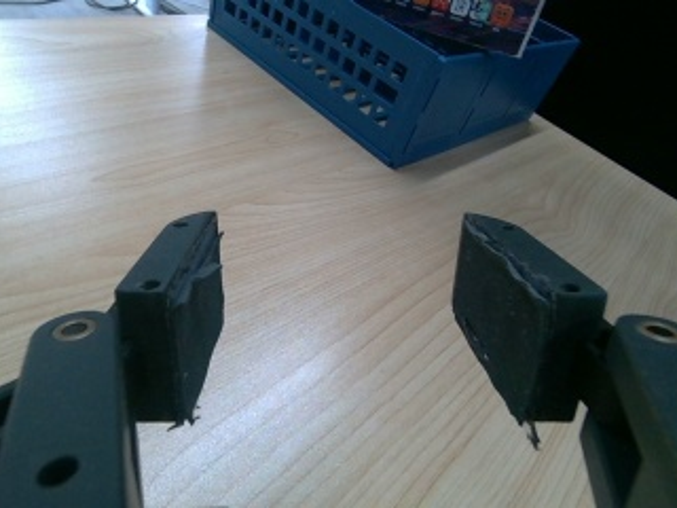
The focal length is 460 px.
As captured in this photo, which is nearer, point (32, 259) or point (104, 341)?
point (104, 341)

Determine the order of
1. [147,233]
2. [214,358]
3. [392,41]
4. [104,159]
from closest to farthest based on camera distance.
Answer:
[214,358], [147,233], [104,159], [392,41]

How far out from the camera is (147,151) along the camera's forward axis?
28.5 cm

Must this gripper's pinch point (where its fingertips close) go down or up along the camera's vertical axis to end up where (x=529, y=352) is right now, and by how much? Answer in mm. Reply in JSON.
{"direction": "down", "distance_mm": 22}

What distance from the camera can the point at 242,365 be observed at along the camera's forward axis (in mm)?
203

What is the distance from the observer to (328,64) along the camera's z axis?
1.200 ft

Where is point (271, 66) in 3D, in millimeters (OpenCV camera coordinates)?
(-60, -168, 408)

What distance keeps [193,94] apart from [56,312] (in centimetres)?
21.7

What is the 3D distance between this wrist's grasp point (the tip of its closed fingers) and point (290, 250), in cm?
15.7

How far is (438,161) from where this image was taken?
0.39 metres

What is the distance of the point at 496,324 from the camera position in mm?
93

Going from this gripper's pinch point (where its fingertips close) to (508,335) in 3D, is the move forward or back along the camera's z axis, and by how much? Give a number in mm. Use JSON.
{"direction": "back", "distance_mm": 20}

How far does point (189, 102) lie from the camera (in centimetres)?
34.0

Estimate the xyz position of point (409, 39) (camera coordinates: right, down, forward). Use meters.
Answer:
(0.047, -0.145, 0.313)

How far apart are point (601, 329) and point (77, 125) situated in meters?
0.31

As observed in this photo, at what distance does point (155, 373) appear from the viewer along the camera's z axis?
3.04 inches

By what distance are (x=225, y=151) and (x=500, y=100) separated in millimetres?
257

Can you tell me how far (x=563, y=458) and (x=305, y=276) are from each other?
15.3cm

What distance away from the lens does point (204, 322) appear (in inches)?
3.50

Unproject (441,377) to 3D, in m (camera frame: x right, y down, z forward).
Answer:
(0.051, 0.062, 0.232)

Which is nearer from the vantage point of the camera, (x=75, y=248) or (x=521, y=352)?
(x=521, y=352)

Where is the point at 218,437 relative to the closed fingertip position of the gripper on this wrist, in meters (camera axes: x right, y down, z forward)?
(-0.045, 0.077, 0.070)

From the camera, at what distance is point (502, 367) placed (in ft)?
0.30

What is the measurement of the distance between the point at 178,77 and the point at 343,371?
0.910ft

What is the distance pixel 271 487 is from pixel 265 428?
2.3cm

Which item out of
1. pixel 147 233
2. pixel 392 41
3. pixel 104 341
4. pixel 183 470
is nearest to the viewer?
pixel 104 341
